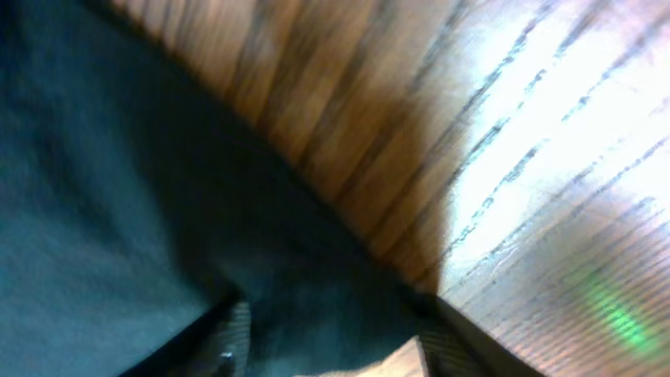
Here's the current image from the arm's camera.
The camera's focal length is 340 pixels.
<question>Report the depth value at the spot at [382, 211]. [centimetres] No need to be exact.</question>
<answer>Roughly 8 centimetres.</answer>
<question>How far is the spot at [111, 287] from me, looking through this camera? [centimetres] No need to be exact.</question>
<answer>Looks like 9 centimetres.</answer>
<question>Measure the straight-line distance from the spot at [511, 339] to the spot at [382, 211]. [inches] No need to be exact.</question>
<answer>Close to 3 inches.</answer>
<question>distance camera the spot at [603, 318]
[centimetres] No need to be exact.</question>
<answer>Depth: 10 centimetres.</answer>
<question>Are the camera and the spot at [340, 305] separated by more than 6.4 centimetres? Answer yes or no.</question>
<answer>Yes.</answer>
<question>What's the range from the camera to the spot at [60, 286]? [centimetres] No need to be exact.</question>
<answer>Looks like 9 centimetres.</answer>
